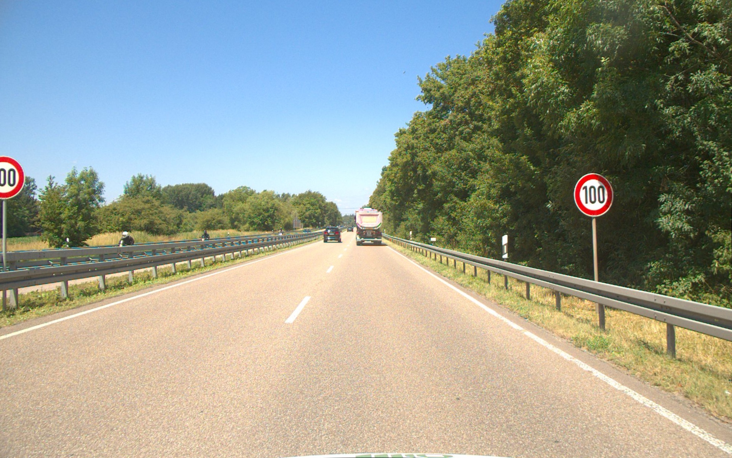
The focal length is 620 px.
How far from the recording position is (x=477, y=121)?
38.3 metres

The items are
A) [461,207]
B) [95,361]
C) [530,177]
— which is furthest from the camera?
[461,207]

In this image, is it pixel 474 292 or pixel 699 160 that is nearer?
pixel 699 160

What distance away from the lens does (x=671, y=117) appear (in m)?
11.1

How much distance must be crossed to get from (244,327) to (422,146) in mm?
39012

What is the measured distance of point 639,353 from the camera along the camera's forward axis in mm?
7181

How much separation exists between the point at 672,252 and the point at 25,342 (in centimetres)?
1152

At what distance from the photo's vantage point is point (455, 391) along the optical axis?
5871mm

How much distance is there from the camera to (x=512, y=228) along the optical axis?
67.6 feet

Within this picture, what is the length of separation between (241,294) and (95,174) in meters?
38.3

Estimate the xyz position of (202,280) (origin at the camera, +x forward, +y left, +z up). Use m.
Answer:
(17.97, 4.95, -1.52)

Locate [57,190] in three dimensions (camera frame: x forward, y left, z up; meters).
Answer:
(46.10, 23.52, 2.47)

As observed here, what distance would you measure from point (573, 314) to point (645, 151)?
3204 mm

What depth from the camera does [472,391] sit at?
5.82 metres

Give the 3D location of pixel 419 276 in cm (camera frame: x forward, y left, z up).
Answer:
(2036, -156, -160)

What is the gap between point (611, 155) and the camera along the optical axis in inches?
473

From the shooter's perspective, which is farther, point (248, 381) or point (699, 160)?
point (699, 160)

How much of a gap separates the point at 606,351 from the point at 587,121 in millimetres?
5686

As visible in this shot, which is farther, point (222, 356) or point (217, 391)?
point (222, 356)

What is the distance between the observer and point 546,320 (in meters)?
10.1

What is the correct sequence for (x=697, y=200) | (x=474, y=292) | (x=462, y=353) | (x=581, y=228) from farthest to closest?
(x=474, y=292) > (x=581, y=228) > (x=697, y=200) > (x=462, y=353)

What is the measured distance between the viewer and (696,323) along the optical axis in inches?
265

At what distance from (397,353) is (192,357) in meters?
2.46
